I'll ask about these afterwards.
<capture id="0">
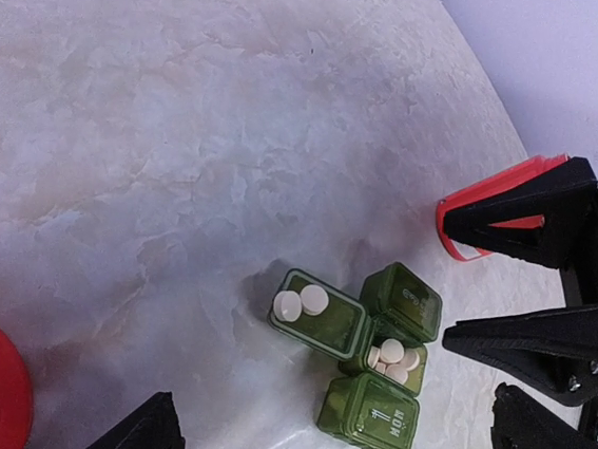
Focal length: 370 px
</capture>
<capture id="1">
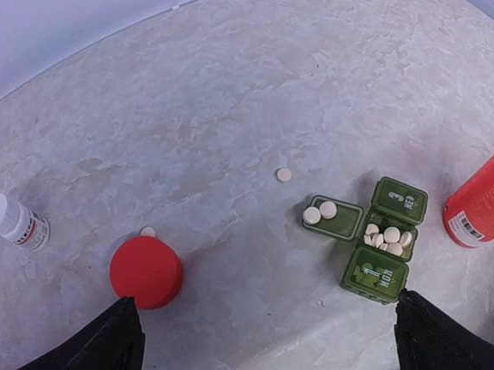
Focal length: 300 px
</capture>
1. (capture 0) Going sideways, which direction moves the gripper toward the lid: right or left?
right
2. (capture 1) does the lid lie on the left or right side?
right
